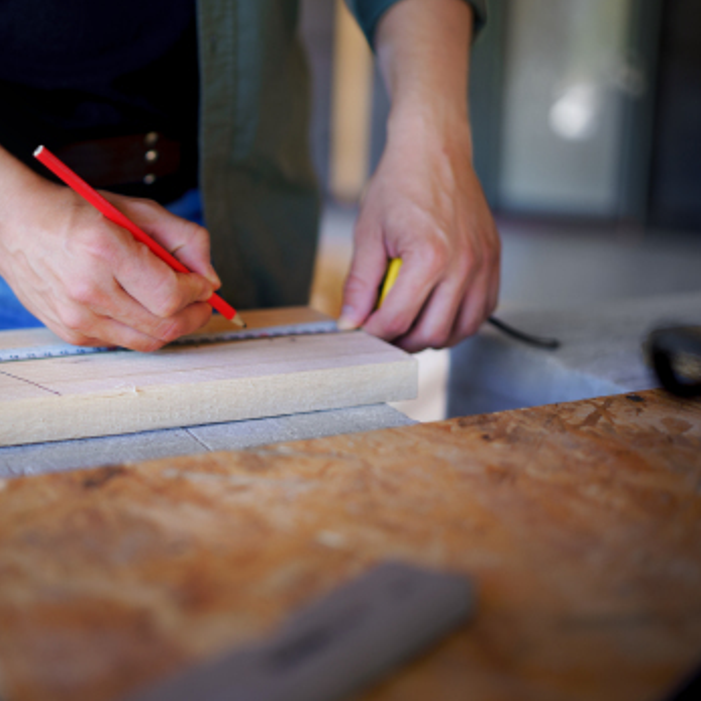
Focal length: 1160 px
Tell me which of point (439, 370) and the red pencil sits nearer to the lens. The red pencil.
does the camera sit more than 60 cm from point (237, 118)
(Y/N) Y.
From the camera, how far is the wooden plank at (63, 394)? 62.5 cm.
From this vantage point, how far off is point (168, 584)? 46.1 cm.
